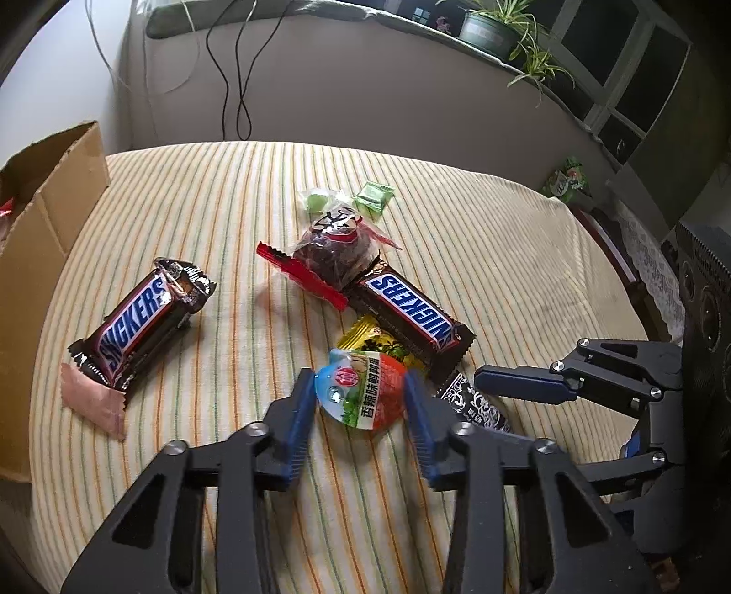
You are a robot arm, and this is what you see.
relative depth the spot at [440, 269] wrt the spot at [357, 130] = -0.329m
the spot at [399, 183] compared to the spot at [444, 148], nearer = the spot at [399, 183]
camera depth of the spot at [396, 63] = 0.402m
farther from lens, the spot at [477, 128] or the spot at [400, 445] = the spot at [477, 128]
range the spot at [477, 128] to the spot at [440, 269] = 0.592m
